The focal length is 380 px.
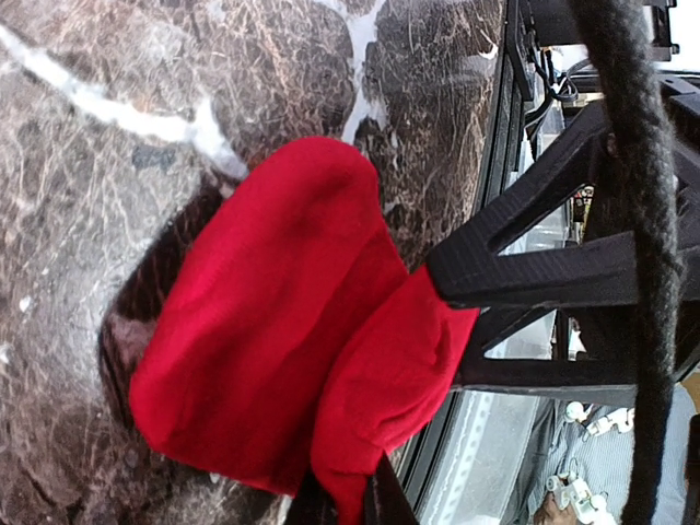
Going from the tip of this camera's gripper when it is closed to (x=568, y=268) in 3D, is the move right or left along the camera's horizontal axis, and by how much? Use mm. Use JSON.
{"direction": "right", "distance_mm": 49}

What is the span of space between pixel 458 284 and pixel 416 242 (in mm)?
52

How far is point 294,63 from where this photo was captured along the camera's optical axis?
0.082 meters

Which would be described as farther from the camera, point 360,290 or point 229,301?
point 360,290

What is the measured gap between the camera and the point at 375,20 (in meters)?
0.107

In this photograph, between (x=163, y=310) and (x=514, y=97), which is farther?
(x=514, y=97)

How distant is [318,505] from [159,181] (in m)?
0.067

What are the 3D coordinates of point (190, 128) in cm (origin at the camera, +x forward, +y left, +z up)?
(6.4, 2.8, 2.6)

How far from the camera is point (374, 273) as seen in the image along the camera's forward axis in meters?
0.101

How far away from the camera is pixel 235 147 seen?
0.239ft

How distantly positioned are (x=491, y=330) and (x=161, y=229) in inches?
3.91

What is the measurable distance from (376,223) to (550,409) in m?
0.980

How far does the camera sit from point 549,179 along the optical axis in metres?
0.087

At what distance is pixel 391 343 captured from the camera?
0.088 metres

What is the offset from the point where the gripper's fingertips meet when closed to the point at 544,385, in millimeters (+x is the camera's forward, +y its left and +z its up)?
(8, -60, 15)

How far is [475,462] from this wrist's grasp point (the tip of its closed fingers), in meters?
0.202

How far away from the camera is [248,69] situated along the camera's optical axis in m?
0.072

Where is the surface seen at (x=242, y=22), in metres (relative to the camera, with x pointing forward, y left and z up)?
(0.069, 0.022, 0.053)

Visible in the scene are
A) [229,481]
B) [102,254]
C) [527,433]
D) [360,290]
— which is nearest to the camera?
[102,254]

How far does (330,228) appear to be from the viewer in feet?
0.288

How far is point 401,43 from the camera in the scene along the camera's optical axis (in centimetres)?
12.1

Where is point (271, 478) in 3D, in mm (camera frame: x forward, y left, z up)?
(79, 17, -51)

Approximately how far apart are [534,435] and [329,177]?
37.79 inches

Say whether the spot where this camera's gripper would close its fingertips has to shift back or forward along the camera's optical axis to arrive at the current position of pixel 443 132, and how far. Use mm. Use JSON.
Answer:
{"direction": "forward", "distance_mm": 61}

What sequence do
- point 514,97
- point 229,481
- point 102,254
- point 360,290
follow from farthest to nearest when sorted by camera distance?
point 514,97 > point 360,290 > point 229,481 > point 102,254

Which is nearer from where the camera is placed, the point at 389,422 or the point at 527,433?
the point at 389,422

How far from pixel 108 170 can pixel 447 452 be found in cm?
20.9
